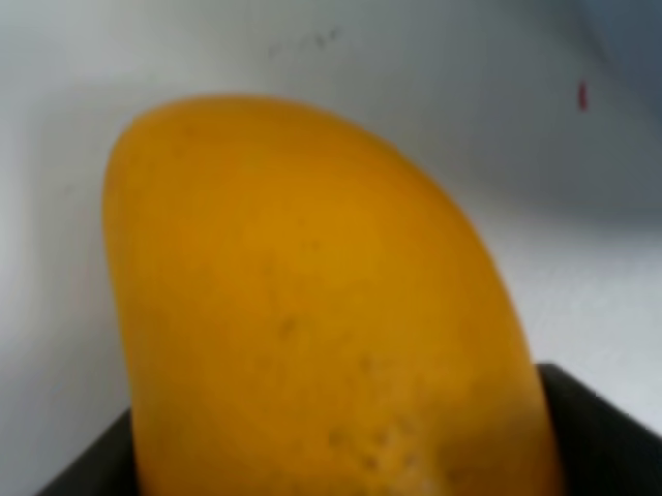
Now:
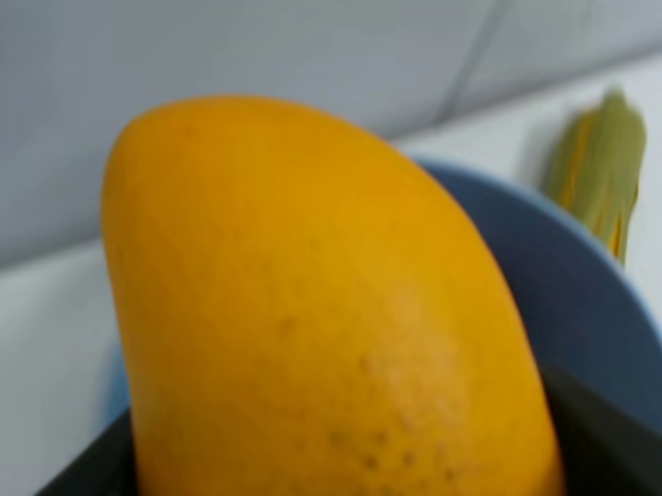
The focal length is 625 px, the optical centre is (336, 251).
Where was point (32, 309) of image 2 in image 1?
out of view
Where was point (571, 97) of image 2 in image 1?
out of view
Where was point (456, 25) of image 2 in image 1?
out of view
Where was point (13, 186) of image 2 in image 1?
out of view
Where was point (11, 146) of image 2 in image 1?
out of view
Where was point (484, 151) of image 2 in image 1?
out of view
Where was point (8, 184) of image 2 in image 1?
out of view
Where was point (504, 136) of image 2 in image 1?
out of view
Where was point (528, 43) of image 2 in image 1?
out of view
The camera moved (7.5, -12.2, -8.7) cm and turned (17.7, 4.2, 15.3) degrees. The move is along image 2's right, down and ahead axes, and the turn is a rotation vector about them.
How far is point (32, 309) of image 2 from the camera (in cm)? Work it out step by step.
Same point in image 1: out of view, so can't triangulate
Estimated depth: about 27.4 cm
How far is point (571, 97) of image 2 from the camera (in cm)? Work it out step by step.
Same point in image 1: out of view, so can't triangulate
Estimated depth: about 43.9 cm
